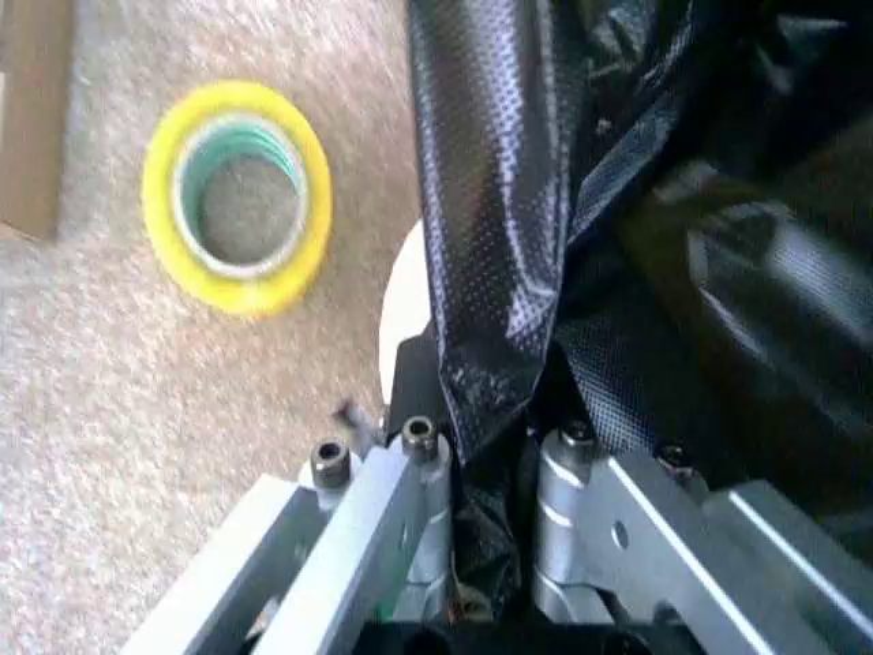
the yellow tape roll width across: 12.6 cm.
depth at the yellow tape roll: 32.0 cm.
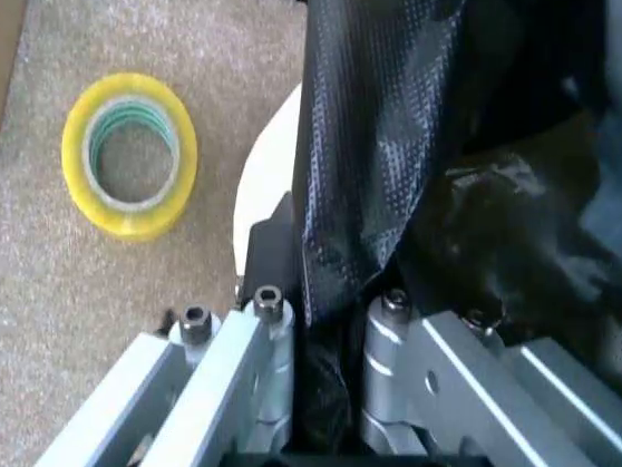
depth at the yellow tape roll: 35.8 cm.
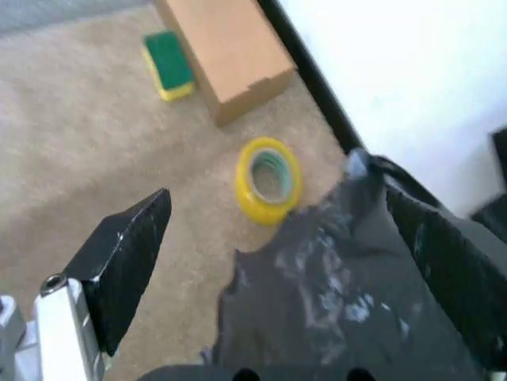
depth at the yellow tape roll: 48.0 cm.
